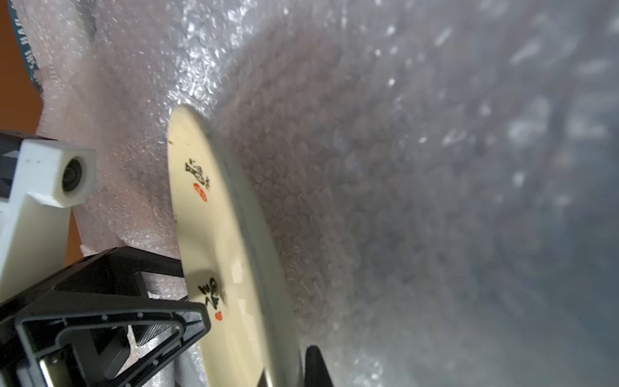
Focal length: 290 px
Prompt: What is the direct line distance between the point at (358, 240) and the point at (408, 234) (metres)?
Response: roughly 0.023 metres

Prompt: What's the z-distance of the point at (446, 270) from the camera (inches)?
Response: It's 4.1 inches away.

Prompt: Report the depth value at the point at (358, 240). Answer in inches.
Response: The camera is 4.9 inches from the point at (358, 240).

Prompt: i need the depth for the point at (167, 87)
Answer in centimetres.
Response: About 19.6 centimetres from the camera.

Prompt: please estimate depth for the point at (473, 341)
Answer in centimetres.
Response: Looks like 10.3 centimetres.

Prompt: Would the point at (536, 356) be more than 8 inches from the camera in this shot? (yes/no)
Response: No

